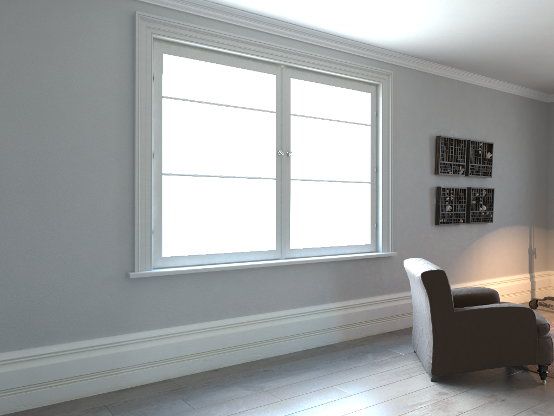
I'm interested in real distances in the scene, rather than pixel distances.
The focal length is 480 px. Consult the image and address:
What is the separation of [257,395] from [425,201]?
2.90m

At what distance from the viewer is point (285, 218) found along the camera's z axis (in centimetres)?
409

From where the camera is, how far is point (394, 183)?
15.8 feet

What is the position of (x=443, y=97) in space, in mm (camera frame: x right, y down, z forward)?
(1826, -1174, 5265)

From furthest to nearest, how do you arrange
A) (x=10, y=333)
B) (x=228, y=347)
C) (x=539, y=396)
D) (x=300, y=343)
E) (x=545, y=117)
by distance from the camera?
(x=545, y=117) → (x=300, y=343) → (x=228, y=347) → (x=539, y=396) → (x=10, y=333)

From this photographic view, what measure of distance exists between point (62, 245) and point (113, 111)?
0.94 meters

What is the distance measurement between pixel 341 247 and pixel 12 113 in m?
2.86

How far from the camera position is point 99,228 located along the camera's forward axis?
125 inches

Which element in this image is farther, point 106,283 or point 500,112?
point 500,112

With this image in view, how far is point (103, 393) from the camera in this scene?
314 centimetres

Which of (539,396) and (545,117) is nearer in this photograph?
(539,396)

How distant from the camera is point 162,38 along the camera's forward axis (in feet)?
11.3

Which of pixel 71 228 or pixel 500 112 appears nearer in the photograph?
pixel 71 228

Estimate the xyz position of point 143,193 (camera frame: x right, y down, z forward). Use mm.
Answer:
(-927, -78, 3323)

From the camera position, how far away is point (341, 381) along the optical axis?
3373 millimetres

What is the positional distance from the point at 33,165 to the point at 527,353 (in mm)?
3442

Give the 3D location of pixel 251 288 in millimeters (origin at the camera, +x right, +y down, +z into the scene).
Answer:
(-202, 670, 3851)

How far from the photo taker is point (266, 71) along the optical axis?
3.98 m

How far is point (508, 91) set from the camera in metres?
5.98

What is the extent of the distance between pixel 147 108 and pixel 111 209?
29.4 inches

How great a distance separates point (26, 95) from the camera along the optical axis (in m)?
2.93

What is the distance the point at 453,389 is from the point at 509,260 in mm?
3340

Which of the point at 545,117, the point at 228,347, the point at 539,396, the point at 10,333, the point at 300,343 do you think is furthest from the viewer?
the point at 545,117
